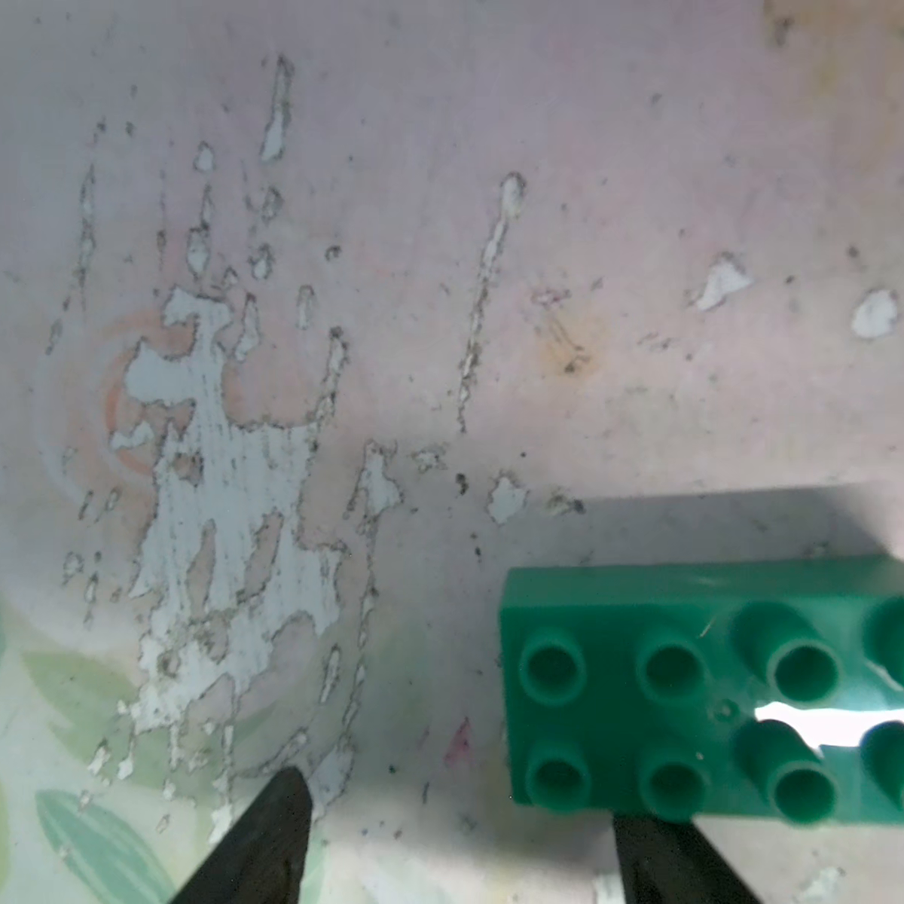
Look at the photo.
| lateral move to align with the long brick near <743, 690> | right by 3.9 centimetres |
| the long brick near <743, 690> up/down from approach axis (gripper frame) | up by 3.2 centimetres |
